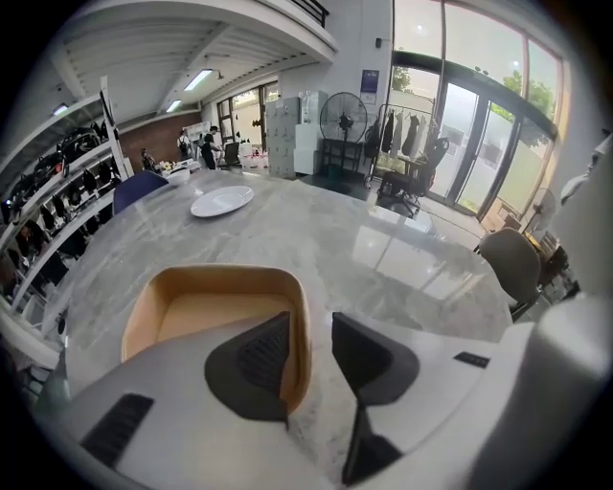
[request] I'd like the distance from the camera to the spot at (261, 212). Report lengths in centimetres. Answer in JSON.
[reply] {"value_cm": 27.2}
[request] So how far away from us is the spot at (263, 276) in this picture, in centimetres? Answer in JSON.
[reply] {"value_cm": 12.5}
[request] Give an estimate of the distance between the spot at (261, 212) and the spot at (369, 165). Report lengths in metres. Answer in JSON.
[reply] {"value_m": 3.071}
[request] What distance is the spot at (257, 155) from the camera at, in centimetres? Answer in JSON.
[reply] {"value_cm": 370.1}
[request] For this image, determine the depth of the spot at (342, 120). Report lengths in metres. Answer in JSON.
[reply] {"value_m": 1.663}
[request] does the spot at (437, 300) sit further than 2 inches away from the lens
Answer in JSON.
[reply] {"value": true}
